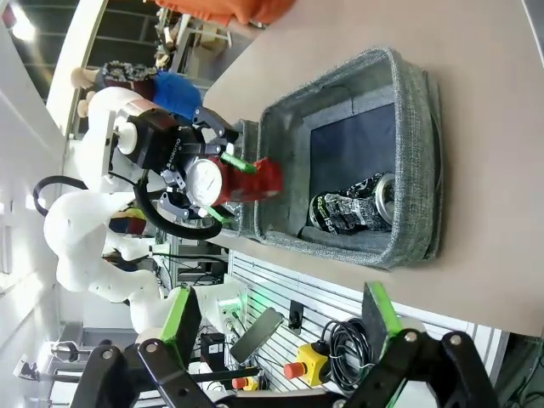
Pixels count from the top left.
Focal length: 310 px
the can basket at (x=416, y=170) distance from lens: 26.1 centimetres
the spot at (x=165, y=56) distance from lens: 361.8 centimetres
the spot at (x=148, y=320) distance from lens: 88.1 centimetres
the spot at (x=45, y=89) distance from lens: 382.8 centimetres
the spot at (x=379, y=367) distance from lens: 8.3 centimetres
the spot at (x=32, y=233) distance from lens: 337.2 centimetres
